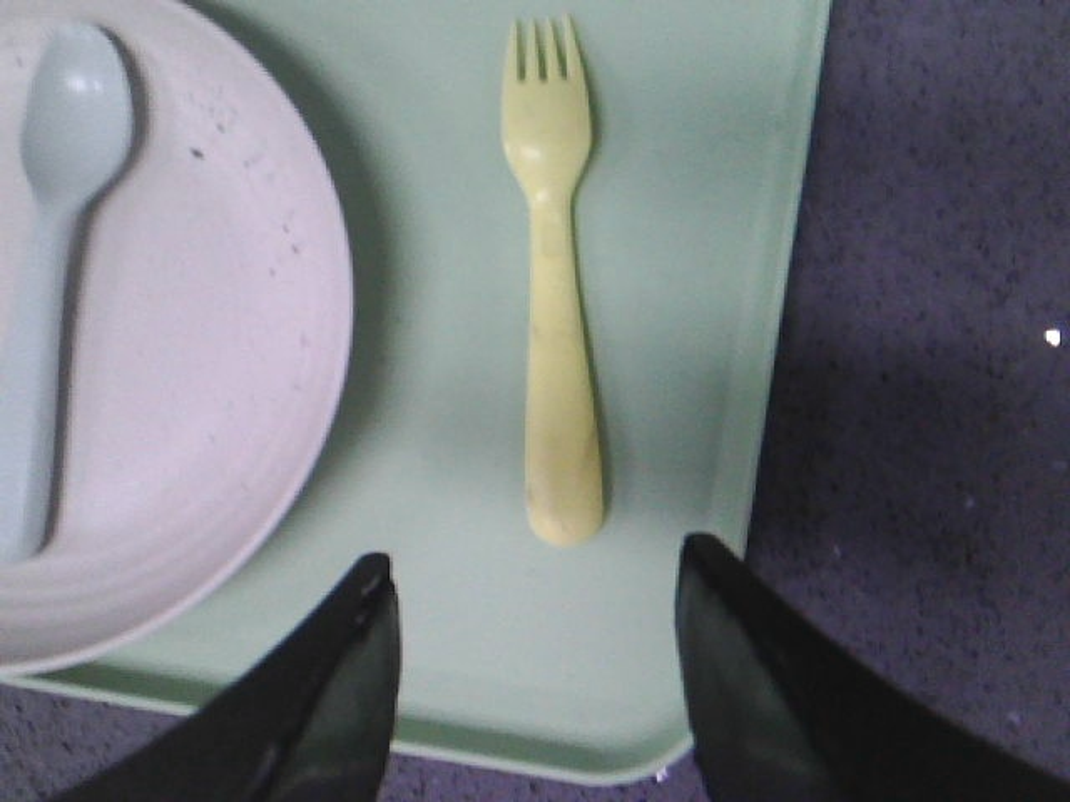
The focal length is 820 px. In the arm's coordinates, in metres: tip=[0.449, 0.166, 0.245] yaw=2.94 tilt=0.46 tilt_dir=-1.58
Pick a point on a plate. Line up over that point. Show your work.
Plate: pixel (213, 313)
Where the gripper would land: (588, 532)
Offset right in the image: about -0.107 m
Offset up in the image: about 0.065 m
Image right, in the arm's axes = (cos(yaw), sin(yaw)) = (cos(2.94), sin(2.94)) = (-0.980, 0.200)
Image up, in the arm's axes = (-sin(yaw), cos(yaw)) = (-0.200, -0.980)
Move = offset right * image right + offset up * image up = -0.107 * (-0.980, 0.200) + 0.065 * (-0.200, -0.980) = (0.092, -0.085) m
Goal = tip + move = (0.449, 0.166) + (0.092, -0.085) = (0.541, 0.081) m
Length of the move = sqrt(0.092^2 + (-0.085)^2) = 0.125 m
Lined up to begin with (within 0.02 m)? 0.125 >= 0.02, so no
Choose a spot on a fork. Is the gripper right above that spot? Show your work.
Fork: pixel (544, 84)
Where the gripper would land: (588, 532)
Offset right in the image: about -0.009 m
Offset up in the image: about 0.130 m
Image right, in the arm's axes = (cos(yaw), sin(yaw)) = (cos(2.94), sin(2.94)) = (-0.980, 0.200)
Image up, in the arm's axes = (-sin(yaw), cos(yaw)) = (-0.200, -0.980)
Move = offset right * image right + offset up * image up = -0.009 * (-0.980, 0.200) + 0.130 * (-0.200, -0.980) = (-0.017, -0.129) m
Goal = tip + move = (0.449, 0.166) + (-0.017, -0.129) = (0.432, 0.037) m
Length of the move = sqrt((-0.017)^2 + (-0.129)^2) = 0.130 m
Lined up (within 0.02 m)? 0.130 >= 0.02, so no
